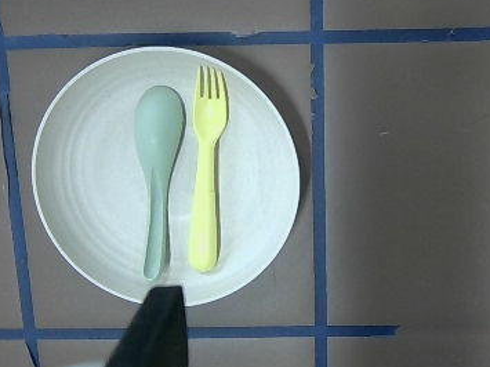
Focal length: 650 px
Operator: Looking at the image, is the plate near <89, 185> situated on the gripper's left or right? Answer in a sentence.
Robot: Measured against the claw, the plate near <89, 185> lies left.
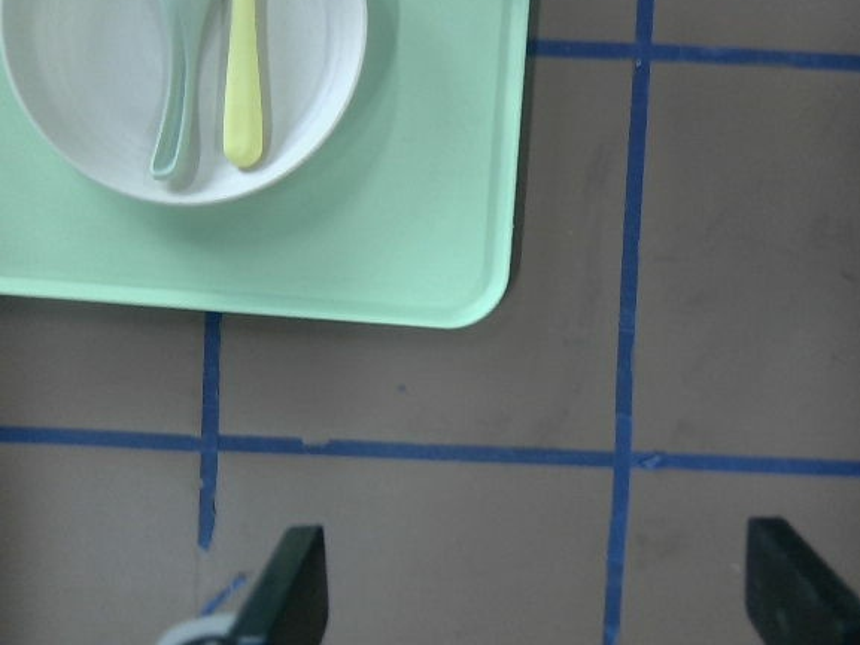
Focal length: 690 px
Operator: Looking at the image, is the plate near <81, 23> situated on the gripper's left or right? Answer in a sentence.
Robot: Measured against the claw, the plate near <81, 23> lies left.
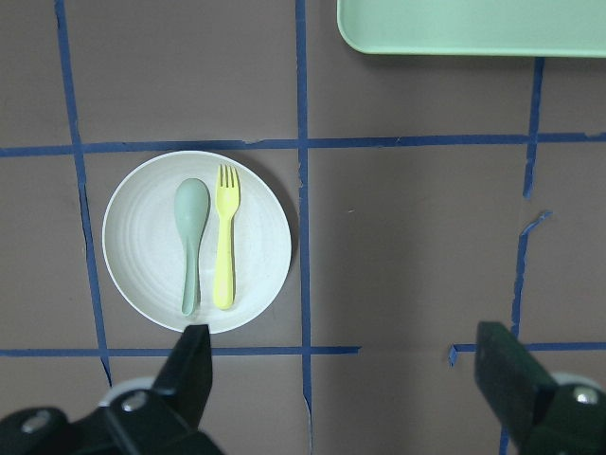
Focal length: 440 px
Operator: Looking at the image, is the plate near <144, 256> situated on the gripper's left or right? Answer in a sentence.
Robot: Measured against the claw, the plate near <144, 256> lies left.
